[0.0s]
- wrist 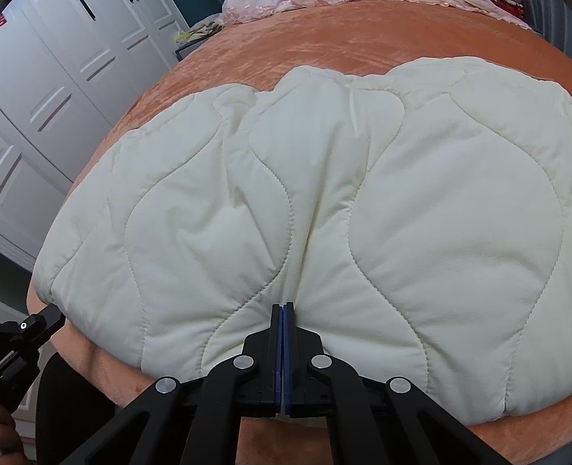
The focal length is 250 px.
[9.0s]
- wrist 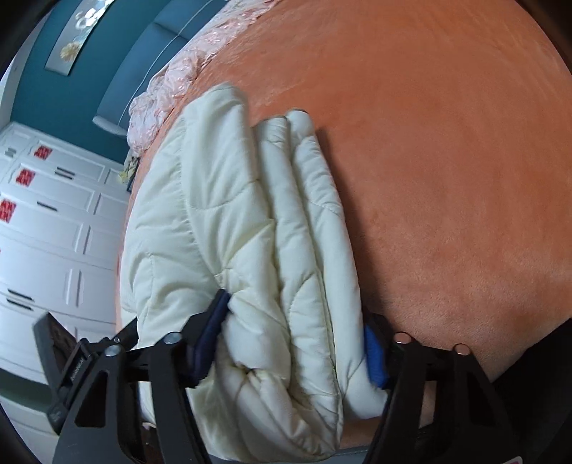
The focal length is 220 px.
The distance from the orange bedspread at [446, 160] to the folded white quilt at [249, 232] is 0.119 m.
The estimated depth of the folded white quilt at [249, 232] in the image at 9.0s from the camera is 0.110 m.
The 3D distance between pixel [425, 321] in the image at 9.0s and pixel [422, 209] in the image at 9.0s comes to 0.058 m.
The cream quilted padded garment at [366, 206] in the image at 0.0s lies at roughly 0.104 m from the camera.
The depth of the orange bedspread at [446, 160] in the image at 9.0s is 0.098 m.
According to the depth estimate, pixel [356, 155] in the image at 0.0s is 0.114 m from the camera.
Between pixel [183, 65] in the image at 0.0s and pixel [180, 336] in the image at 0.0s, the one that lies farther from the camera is pixel [183, 65] in the image at 0.0s.
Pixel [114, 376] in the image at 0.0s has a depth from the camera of 0.138 m.
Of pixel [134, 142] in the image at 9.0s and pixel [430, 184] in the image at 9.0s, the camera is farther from pixel [134, 142] in the image at 9.0s.
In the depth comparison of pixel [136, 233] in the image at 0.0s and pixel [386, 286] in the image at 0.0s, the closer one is pixel [386, 286] in the image at 0.0s.
